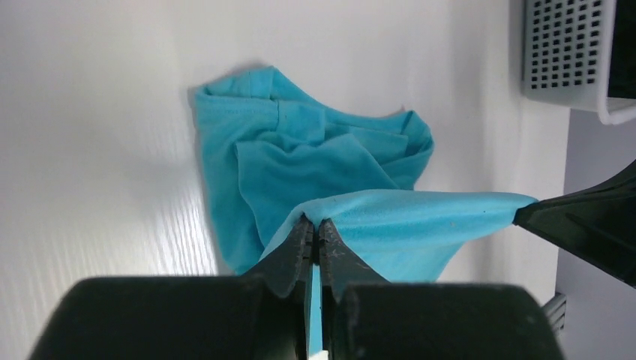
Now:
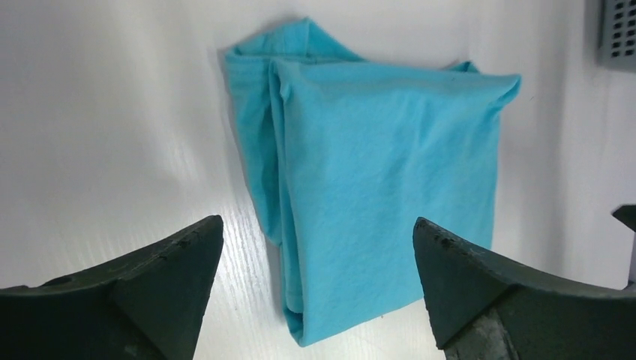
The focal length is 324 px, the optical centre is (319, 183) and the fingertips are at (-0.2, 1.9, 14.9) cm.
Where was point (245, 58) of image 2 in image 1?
[213, 97]
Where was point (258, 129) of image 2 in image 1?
[222, 158]
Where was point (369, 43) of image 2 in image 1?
[324, 85]
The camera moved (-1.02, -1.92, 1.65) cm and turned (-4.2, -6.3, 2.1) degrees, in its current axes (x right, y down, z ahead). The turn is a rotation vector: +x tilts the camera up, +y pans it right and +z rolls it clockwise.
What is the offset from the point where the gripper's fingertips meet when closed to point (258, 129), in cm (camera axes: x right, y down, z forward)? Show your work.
Same point in image 1: (222, 158)
Lens distortion: small
Without the rotation = (222, 158) rotated by (4.2, 6.3, -2.1) degrees = (258, 138)
Disparity in y = 138 - 129 = 9 px, too small to triangulate
Depth ≈ 20.1 cm
Right of the camera = (x - centre x) × depth / focal length = (258 - 319) × 20.1 / 324 = -3.8 cm
Down from the camera = (y - centre y) × depth / focal length = (129 - 183) × 20.1 / 324 = -3.4 cm
From the fingertips = (right, down, depth) - fingertips = (-3.8, -3.4, 20.1) - (-0.2, 1.9, 14.9) = (-3.6, -5.3, 5.2) cm
Would the fingertips close on that exact spot? no
